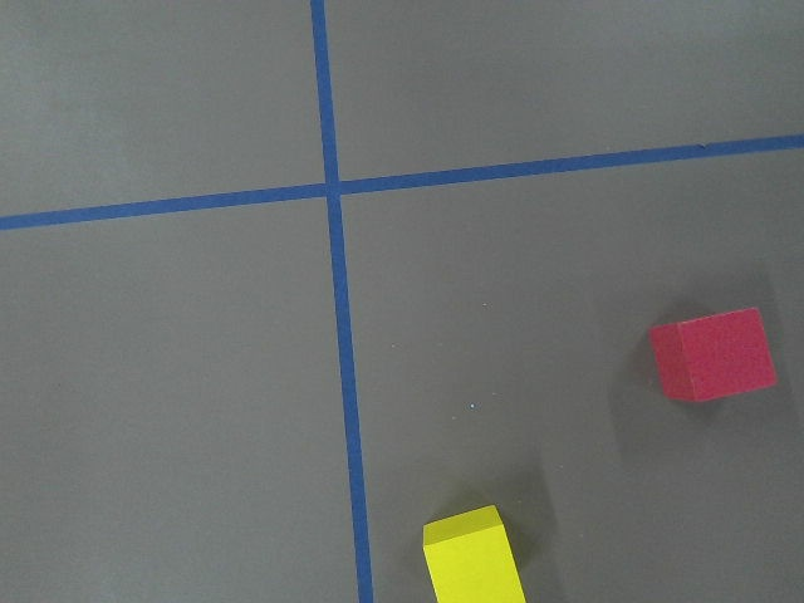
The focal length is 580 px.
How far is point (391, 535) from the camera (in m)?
0.401
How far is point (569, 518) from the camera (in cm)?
39.8
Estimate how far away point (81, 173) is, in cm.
43.4
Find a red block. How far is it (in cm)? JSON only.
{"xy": [712, 357], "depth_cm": 35.5}
